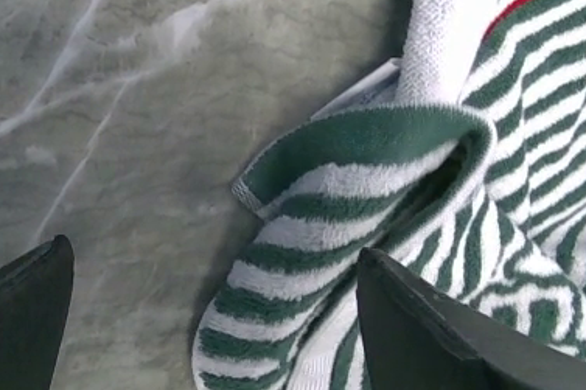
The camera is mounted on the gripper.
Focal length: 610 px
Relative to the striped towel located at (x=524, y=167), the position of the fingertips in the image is lower.
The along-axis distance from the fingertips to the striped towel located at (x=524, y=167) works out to 4 inches.
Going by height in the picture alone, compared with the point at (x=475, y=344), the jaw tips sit higher.
